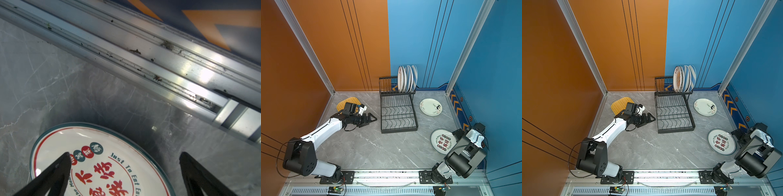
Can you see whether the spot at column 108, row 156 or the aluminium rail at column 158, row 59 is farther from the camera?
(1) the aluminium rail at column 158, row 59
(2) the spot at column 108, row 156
2
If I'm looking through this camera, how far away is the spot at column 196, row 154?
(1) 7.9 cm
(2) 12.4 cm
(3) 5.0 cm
2
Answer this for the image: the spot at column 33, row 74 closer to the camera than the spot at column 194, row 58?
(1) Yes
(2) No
2
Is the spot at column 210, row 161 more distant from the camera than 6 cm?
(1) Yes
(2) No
1
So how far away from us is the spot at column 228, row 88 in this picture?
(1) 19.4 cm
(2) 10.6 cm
2
